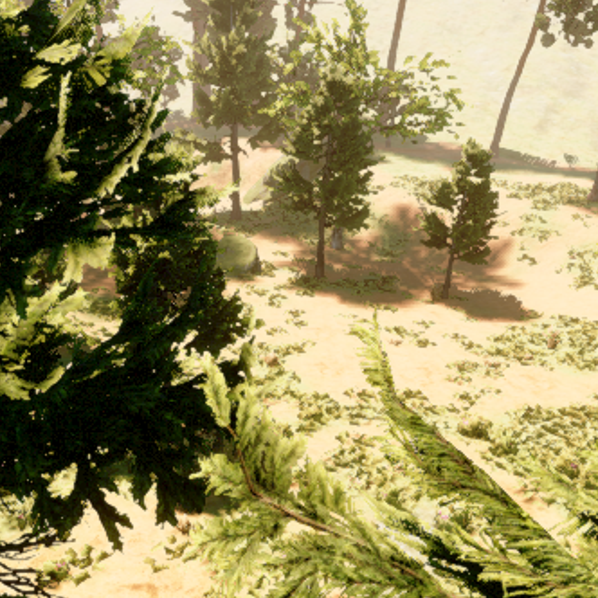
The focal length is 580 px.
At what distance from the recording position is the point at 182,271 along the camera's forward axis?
11.4 metres

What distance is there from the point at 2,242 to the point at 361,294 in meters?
21.3

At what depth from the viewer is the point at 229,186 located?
12.6ft

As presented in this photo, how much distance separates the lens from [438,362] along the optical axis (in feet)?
57.5

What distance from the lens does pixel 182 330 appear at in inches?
137

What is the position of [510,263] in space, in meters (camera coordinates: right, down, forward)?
(10.37, -1.64, 29.31)

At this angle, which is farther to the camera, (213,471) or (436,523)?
(436,523)

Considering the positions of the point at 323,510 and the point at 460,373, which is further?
the point at 460,373

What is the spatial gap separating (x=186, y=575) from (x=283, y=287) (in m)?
16.7

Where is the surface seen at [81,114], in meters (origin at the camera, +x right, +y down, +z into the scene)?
(-1.25, -1.05, 3.31)

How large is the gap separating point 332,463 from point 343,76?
16484mm

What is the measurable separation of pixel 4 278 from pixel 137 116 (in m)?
1.38

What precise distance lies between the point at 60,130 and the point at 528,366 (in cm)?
1731

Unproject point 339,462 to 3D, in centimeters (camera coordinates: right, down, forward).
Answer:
(80, 336, 1168)

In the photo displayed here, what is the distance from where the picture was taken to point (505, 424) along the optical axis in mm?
14042

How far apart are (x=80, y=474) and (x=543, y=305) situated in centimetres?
2364

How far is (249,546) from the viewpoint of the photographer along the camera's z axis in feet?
7.57

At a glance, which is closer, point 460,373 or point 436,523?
point 436,523

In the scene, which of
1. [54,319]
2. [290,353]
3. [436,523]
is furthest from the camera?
[290,353]

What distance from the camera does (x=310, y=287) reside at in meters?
24.3

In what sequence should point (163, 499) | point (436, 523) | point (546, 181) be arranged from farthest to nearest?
point (546, 181)
point (436, 523)
point (163, 499)

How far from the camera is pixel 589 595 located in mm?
2399

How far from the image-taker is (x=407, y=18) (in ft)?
267
